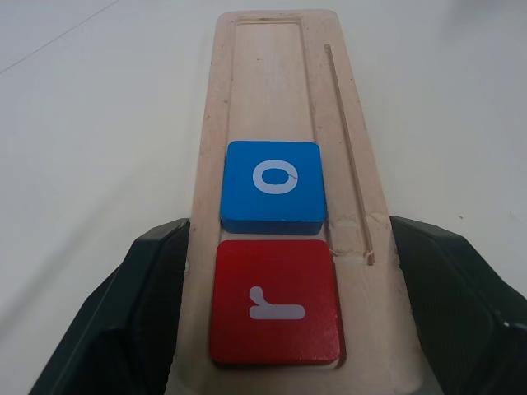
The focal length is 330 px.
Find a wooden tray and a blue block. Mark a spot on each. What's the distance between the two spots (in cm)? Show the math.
Wooden tray: at (282, 85), depth: about 14.1 cm
Blue block: at (273, 183), depth: about 10.3 cm
Offset in the image plane: about 4.5 cm
Depth offset = 14.1 - 10.3 = 3.8 cm
Straight-line distance = sqrt(offset in the image plane^2 + depth offset^2) = sqrt(4.5^2 + 3.8^2) = 5.9 cm
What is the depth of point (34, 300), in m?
0.10
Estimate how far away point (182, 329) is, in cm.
8.3
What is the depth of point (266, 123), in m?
0.13
